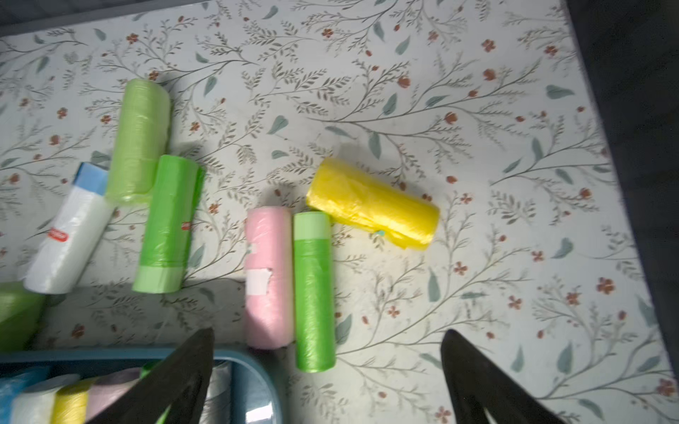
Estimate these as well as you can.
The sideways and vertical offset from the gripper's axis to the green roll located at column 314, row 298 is 16 mm left and 93 mm down.
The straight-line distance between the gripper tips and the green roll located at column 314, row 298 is 148 mm.
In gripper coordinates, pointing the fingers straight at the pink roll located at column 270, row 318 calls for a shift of 59 mm left and 104 mm down.
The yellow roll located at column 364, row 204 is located 162 mm from the end effector's fingertips.
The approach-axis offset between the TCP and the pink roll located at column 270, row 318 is 99 mm.
